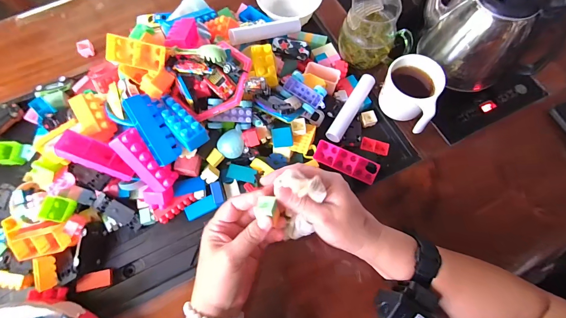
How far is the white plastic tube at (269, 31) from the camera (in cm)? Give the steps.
Edges: (229, 38), (301, 23)
Actual size ≈ 11.7 cm
Size in the image = √((301 − 229)² + (38 − 23)²) = 74 px
Focal length ≈ 290 px
Distance from the camera = focal length × actual size / size in the image = 290 × 11.7 / 74 = 45.9 cm
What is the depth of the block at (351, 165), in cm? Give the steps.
Edges: (316, 148), (376, 175)
Actual size ≈ 9.6 cm
Size in the image = √((376 − 316)² + (175 − 148)²) = 66 px
Distance from the camera = focal length × actual size / size in the image = 290 × 9.6 / 66 = 42.2 cm
